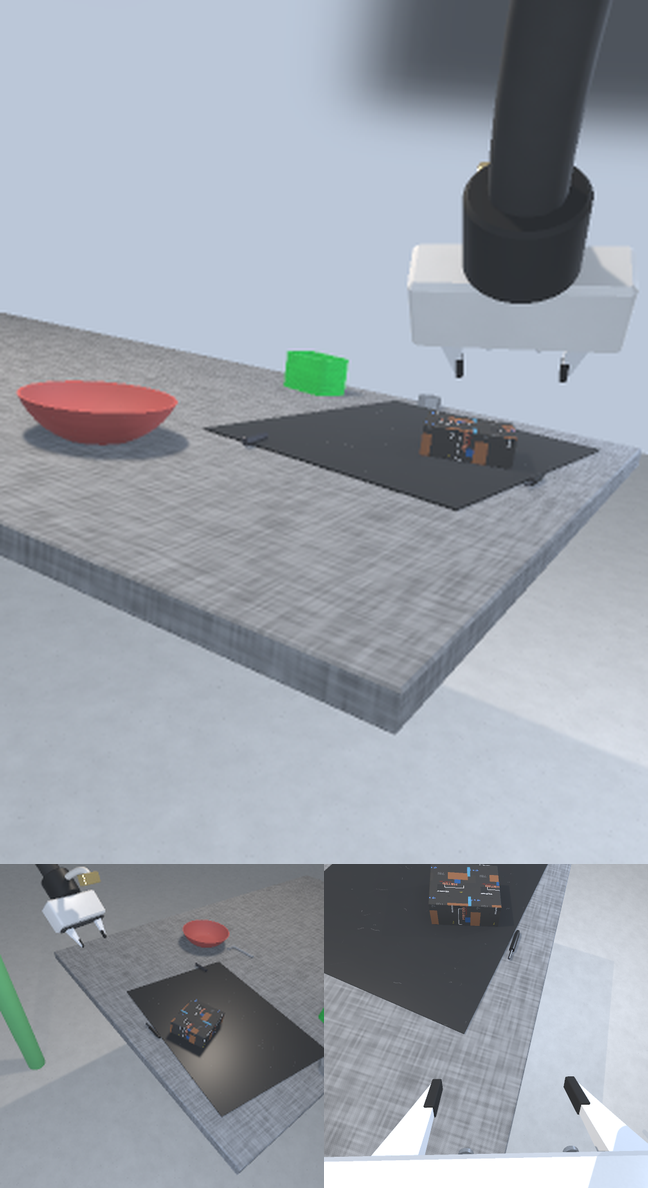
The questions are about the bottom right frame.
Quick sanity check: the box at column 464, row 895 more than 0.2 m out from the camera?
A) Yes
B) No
A) Yes
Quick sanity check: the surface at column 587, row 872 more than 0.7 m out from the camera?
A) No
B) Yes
B) Yes
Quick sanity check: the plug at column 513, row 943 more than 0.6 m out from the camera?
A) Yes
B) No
B) No
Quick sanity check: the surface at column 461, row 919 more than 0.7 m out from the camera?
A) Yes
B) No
B) No
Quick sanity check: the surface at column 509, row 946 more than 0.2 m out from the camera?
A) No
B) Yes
B) Yes
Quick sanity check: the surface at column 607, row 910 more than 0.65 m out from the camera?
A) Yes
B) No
A) Yes
